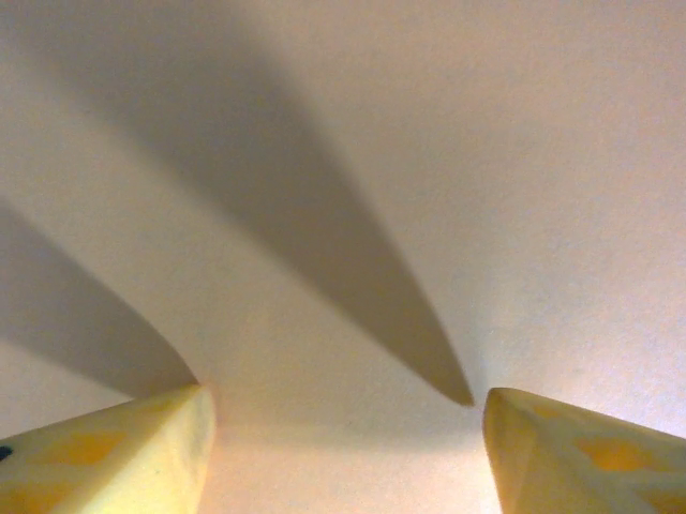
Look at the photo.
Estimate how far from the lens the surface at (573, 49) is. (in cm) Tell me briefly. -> The range from the camera to the surface at (573, 49) is 7.8 cm.
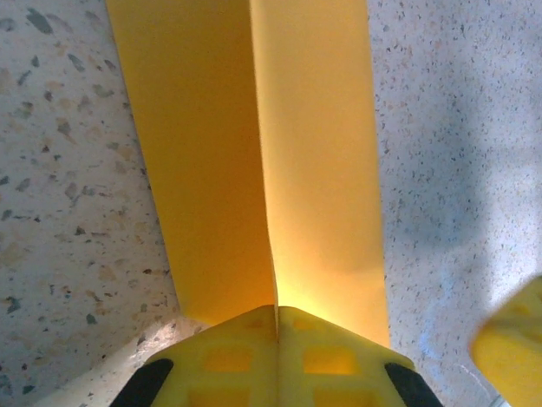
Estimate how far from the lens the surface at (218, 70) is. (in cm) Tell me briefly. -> The range from the camera to the surface at (218, 70) is 9.0 cm.
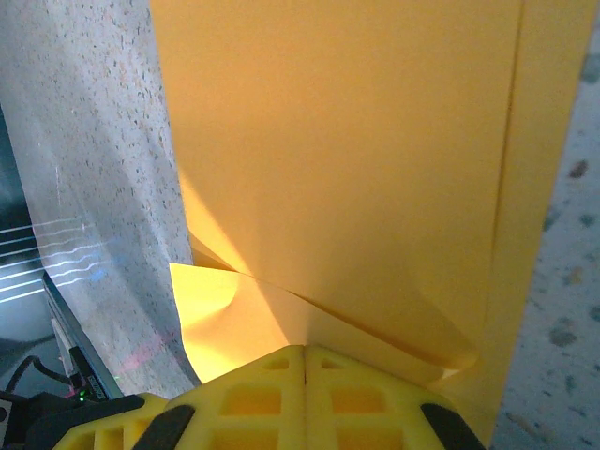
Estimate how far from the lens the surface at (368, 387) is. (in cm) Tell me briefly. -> The range from the camera to the surface at (368, 387) is 7.1 cm.
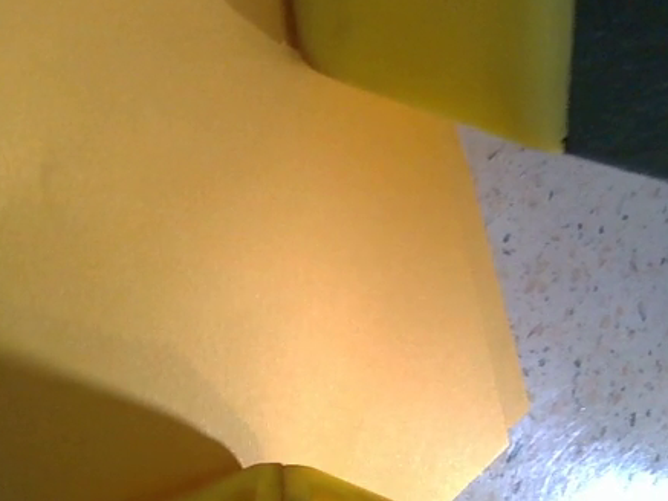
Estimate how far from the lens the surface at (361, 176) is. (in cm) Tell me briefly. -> The range from the camera to the surface at (361, 176) is 10.0 cm.
